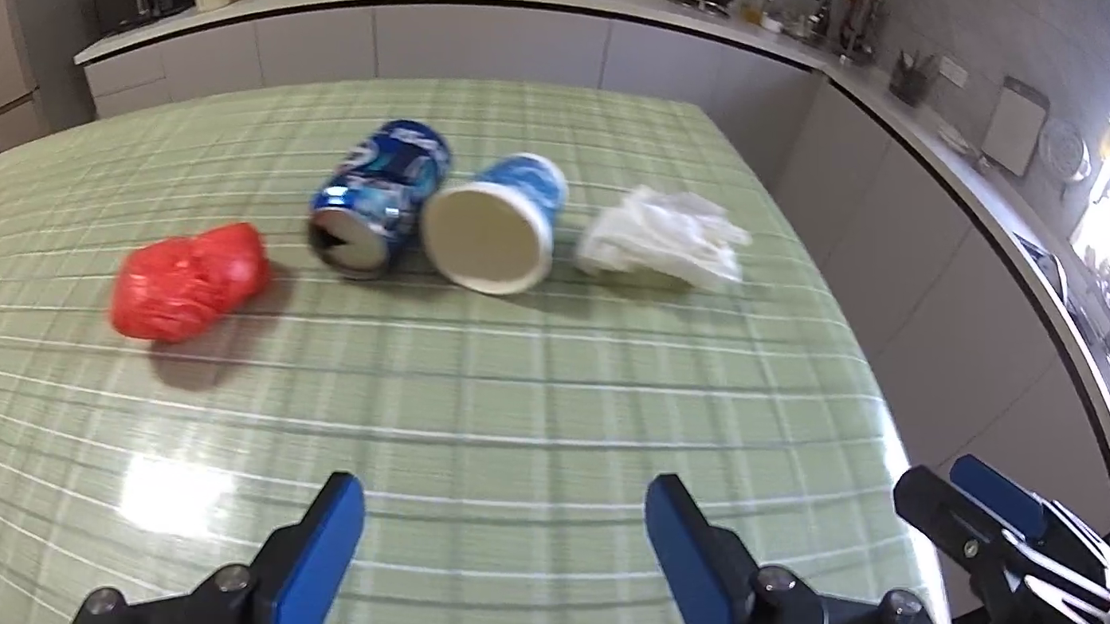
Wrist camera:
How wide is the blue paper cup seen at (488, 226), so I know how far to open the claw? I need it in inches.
3.6

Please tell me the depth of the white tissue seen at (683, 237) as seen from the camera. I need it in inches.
10.5

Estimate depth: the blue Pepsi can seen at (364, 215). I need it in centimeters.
25.3

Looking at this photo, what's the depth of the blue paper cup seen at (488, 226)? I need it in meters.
0.262

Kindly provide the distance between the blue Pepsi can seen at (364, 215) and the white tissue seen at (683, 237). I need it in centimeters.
18.3

